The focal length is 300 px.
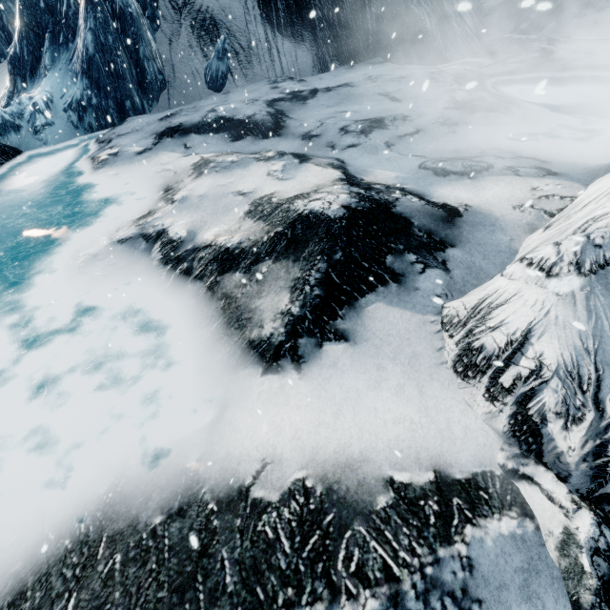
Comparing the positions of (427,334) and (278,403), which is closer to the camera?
(278,403)

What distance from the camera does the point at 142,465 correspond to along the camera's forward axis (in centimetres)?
326

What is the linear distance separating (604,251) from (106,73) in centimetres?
1864

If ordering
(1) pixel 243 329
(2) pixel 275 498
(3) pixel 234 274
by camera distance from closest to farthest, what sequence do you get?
(2) pixel 275 498, (1) pixel 243 329, (3) pixel 234 274

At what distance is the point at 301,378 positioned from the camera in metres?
3.69

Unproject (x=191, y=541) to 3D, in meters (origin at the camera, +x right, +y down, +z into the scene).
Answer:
(-0.95, 1.97, 2.53)

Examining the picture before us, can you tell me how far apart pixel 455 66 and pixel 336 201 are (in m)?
18.3

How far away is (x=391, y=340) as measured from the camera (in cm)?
388

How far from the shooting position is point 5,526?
10.0 ft

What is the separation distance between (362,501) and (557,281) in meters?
2.94

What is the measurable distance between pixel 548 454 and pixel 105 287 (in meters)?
6.65

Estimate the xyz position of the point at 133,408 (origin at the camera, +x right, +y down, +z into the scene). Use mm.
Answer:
(-2178, 1317, 3883)

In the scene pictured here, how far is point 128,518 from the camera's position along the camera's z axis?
2799 mm

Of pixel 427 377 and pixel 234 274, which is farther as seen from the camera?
pixel 234 274

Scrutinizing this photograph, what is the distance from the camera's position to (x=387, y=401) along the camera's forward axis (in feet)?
11.1

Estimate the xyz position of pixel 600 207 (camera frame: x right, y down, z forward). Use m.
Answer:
(3.94, -1.30, 4.06)

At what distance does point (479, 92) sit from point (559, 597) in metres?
13.8

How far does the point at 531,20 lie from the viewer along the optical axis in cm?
2083

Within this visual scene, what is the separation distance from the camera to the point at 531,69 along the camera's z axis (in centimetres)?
1373

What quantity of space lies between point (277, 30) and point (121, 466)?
20385 millimetres

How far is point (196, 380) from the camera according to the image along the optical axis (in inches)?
157

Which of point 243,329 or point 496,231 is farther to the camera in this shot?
point 496,231

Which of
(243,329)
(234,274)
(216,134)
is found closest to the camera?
(243,329)
